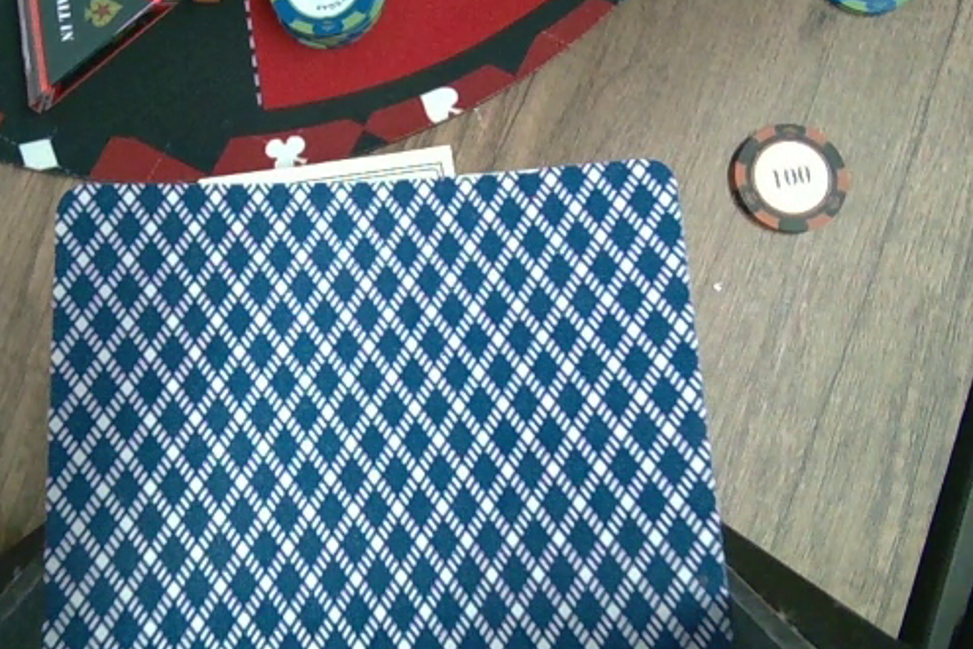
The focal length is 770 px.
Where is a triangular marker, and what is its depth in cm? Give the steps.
Position in the image: (83, 6)
Endpoints: (19, 26), (166, 10)
Apparent span = sqrt((166 - 19)**2 + (26 - 10)**2) = 148 px
Real span ~ 5.6 cm
Distance = focal length * real span / apparent span = 770 * 5.6 / 148 = 29.1 cm
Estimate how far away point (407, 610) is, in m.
0.07
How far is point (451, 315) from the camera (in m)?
0.07
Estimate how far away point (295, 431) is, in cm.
7.1
